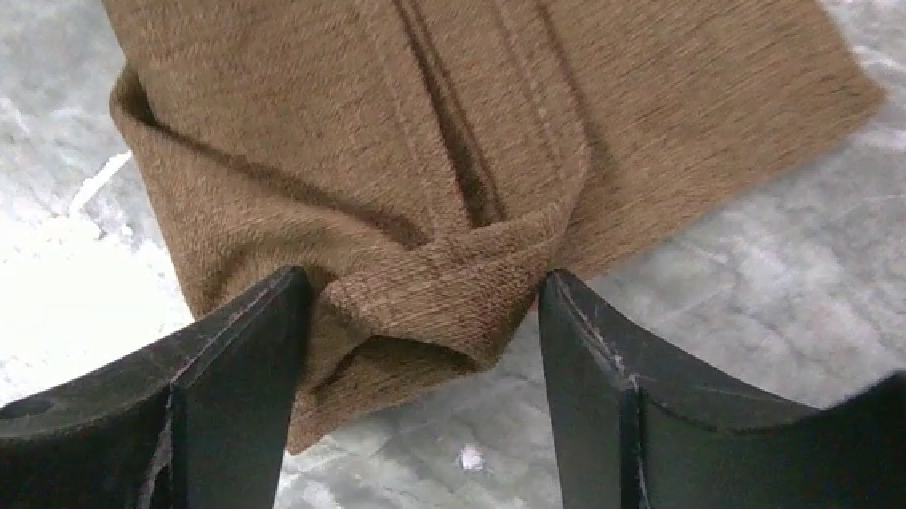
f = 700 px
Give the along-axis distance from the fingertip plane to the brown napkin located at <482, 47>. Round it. approximately 6 cm
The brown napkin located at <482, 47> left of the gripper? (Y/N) N
